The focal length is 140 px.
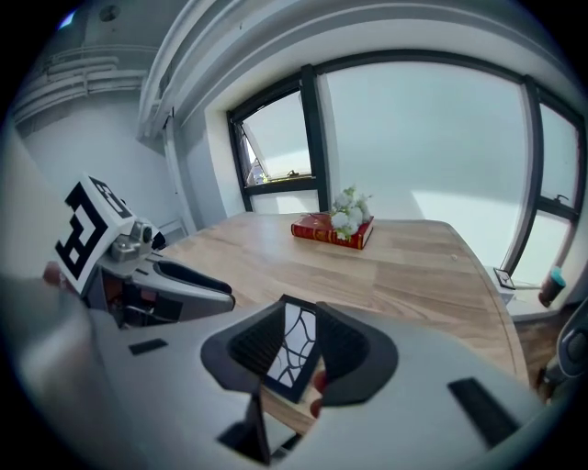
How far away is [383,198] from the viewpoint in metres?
0.88

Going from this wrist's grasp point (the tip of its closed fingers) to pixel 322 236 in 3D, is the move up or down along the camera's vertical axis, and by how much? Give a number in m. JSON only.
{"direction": "up", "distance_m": 0.044}

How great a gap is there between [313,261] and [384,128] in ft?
3.13

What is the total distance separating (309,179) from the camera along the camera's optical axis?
101.3cm

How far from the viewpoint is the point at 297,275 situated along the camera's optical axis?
1.096ft

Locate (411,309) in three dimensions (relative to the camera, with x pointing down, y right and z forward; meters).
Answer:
(0.138, 0.205, 0.190)

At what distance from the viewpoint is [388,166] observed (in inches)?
30.35

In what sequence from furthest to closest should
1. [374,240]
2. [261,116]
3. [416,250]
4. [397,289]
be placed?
1. [261,116]
2. [374,240]
3. [416,250]
4. [397,289]

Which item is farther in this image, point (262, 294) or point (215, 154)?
point (215, 154)

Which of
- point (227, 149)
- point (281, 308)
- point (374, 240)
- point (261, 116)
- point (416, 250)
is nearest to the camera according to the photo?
point (281, 308)

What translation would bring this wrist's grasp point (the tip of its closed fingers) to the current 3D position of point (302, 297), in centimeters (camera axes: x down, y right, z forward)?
(7.9, 1.7, 16.3)

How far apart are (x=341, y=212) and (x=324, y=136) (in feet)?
2.61

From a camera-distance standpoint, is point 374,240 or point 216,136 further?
point 216,136

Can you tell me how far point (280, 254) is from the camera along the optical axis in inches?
17.07

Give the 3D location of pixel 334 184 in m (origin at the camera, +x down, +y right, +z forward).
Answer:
(-0.380, 0.285, 1.007)

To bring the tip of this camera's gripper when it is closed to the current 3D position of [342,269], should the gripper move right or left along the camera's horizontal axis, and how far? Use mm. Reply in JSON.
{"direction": "right", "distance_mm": 118}

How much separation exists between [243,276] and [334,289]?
0.783ft

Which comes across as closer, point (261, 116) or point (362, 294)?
point (362, 294)

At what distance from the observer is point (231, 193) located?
51.21 inches

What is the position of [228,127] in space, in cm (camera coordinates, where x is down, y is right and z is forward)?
(-107.9, -70.2, 111.1)

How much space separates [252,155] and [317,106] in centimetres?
89.9

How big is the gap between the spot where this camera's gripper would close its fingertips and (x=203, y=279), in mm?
118

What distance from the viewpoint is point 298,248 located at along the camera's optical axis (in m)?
0.45

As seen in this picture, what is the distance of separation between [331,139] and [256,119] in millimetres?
779

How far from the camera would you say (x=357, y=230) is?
0.38 metres

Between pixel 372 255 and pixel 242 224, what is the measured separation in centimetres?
71.9

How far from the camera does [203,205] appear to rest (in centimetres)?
150.0
